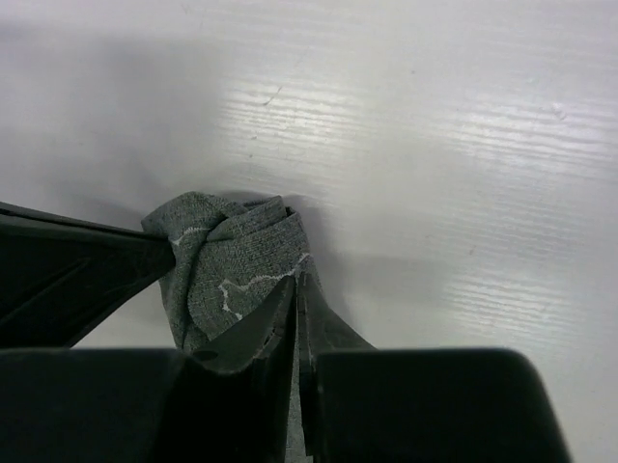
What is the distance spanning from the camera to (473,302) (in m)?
0.177

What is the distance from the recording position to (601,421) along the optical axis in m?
0.176

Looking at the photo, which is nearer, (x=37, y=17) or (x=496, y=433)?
(x=496, y=433)

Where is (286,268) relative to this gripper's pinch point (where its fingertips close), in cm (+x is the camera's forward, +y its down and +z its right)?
(2.0, -0.4, -0.6)

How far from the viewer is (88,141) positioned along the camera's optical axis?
8.00 inches

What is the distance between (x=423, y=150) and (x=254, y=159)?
0.079m

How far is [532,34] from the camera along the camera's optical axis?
148 mm

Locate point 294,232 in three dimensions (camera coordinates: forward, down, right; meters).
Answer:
(0.170, -0.001, -0.007)

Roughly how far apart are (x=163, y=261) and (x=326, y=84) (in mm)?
109

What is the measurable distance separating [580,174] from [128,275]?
0.193 meters

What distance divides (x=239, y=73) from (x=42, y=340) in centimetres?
13.7

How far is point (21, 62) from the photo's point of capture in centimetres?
20.2

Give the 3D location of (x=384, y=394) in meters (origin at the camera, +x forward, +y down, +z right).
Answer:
(0.032, 0.013, 0.006)

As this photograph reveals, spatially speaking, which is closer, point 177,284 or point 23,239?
point 23,239

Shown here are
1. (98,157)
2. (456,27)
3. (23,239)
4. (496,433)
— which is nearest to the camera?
(496,433)

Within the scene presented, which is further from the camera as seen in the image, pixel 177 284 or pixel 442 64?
pixel 177 284

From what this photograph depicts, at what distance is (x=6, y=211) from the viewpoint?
0.137m

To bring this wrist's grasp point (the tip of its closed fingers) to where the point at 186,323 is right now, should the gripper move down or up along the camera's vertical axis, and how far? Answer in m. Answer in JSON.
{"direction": "down", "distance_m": 0.025}

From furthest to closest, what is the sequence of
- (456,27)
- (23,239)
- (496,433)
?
(456,27) → (23,239) → (496,433)

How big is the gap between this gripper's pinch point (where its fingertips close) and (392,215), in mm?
58

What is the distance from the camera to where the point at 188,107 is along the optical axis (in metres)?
0.186

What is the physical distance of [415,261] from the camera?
17.9 centimetres

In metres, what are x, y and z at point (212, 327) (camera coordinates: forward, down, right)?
(0.184, 0.045, -0.047)

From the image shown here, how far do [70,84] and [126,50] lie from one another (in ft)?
0.128

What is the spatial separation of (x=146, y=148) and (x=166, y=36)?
0.180 feet

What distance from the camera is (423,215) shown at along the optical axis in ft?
0.567

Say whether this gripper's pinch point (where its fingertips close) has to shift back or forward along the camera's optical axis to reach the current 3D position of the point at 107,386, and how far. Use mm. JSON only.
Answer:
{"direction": "back", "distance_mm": 117}
